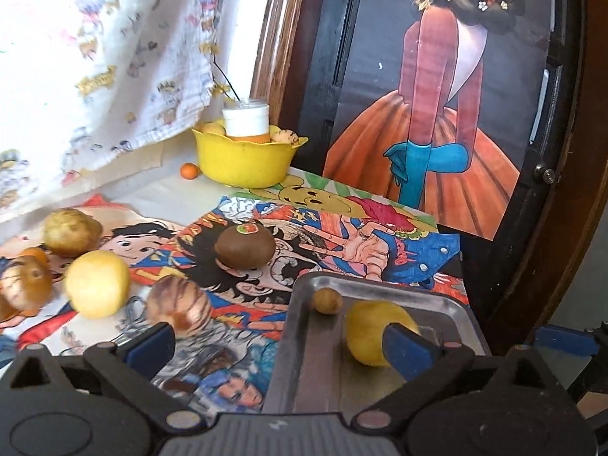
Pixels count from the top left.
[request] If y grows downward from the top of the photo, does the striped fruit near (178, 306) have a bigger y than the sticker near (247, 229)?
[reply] Yes.
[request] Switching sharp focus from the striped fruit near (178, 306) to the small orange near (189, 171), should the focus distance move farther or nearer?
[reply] Farther.
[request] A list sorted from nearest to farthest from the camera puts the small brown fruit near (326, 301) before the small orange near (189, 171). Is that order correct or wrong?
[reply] Correct.
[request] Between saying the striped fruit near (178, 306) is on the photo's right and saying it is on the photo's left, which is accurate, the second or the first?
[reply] The second.
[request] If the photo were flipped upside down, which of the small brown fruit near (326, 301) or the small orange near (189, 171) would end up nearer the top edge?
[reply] The small brown fruit.
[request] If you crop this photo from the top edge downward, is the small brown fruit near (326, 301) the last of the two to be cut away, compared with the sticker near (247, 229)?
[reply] Yes.
